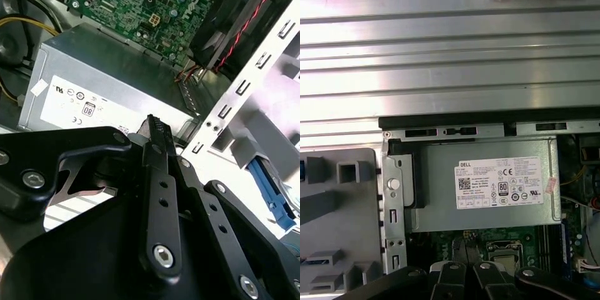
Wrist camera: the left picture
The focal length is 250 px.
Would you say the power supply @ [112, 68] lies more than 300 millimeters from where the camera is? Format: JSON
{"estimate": false}

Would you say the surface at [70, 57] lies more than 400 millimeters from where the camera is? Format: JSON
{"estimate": false}

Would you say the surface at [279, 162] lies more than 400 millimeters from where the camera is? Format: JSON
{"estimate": false}

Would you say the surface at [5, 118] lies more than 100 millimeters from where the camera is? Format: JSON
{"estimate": true}

